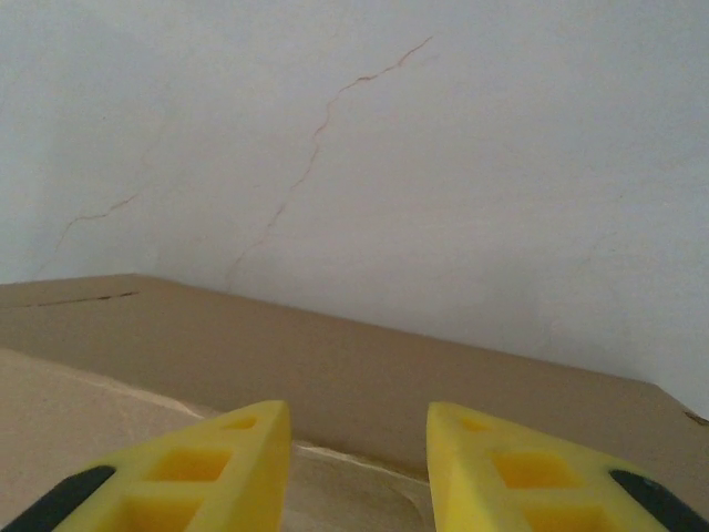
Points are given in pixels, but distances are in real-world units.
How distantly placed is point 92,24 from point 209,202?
0.188 meters

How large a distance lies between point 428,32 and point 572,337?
7.43 inches

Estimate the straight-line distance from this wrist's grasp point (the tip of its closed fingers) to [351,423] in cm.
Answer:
2.1

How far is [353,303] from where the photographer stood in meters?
0.263

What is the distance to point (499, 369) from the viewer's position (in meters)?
0.197

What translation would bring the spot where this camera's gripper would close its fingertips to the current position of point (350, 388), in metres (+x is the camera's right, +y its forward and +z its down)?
(-0.002, 0.046, 0.006)

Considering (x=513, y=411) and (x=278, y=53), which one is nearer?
(x=513, y=411)

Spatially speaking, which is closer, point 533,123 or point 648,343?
point 648,343

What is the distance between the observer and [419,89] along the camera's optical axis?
254 millimetres

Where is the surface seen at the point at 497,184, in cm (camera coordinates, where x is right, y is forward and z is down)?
(8.0, 23.8, -4.5)

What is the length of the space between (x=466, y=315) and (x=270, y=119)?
0.578ft

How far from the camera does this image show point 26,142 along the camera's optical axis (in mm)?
364

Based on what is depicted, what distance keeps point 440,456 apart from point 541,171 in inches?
7.54

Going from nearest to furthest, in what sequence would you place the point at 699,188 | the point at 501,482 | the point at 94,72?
1. the point at 501,482
2. the point at 699,188
3. the point at 94,72

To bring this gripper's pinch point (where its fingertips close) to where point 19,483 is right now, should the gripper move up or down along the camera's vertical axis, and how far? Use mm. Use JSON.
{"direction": "down", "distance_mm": 37}

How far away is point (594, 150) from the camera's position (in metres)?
0.222

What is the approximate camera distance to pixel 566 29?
228 mm

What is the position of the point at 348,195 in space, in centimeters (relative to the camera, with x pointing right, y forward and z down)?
(-0.2, 26.7, -4.3)

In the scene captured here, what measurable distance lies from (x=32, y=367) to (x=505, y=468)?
0.129 meters

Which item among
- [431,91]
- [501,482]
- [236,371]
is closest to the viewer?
[501,482]

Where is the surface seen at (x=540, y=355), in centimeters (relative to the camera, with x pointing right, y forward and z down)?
(9.9, 22.8, 4.7)

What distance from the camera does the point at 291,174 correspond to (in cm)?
28.0

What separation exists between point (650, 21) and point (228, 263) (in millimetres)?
273

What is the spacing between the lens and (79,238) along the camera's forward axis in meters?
0.341

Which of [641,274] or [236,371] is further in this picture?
[641,274]

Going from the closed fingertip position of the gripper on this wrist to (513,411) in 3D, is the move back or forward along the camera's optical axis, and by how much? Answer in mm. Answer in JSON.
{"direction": "forward", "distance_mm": 49}

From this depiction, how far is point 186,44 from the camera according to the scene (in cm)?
31.1
